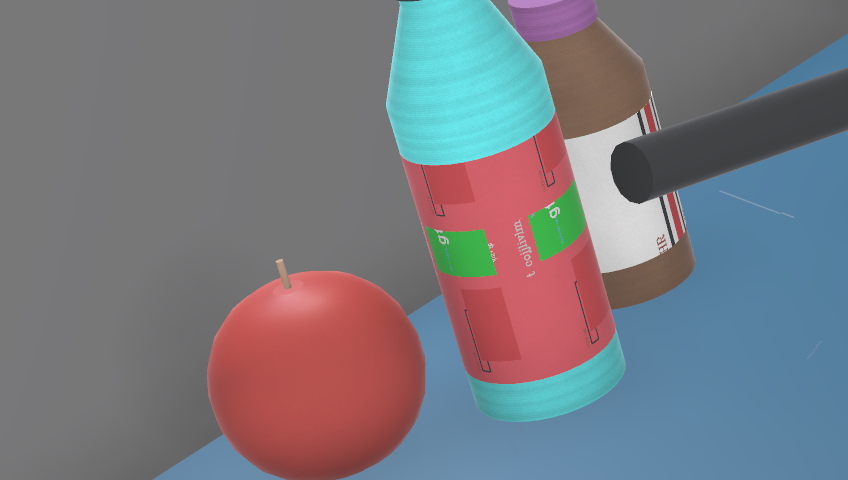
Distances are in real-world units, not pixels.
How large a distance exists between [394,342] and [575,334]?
63mm

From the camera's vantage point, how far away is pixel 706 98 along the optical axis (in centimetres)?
117.6

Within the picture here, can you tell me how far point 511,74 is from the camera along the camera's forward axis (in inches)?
37.05

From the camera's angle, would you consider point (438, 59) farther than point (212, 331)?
No

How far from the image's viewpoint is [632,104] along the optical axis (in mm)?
1020

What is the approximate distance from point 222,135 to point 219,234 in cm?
3.5

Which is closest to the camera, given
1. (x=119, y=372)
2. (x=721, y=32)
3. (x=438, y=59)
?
(x=438, y=59)

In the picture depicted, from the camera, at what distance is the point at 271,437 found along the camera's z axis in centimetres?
95.0

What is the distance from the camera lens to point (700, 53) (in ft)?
3.84

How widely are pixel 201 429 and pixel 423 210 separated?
13.0 centimetres

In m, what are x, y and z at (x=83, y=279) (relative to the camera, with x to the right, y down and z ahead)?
(-0.117, 0.014, 0.991)

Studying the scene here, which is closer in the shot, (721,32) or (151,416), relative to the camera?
(151,416)

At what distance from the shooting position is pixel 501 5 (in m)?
1.10

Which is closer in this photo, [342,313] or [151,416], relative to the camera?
[342,313]

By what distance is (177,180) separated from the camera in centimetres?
101.1

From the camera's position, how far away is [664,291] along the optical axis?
1044mm

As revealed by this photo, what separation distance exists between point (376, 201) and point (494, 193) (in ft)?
0.43

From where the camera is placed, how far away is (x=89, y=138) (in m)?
0.98

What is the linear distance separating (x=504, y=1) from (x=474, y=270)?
17.1 centimetres

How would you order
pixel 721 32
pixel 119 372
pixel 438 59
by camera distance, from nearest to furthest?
pixel 438 59, pixel 119 372, pixel 721 32

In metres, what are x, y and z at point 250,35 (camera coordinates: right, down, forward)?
(-0.062, -0.073, 1.023)

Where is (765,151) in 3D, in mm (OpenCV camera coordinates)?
(119, -31, 1007)
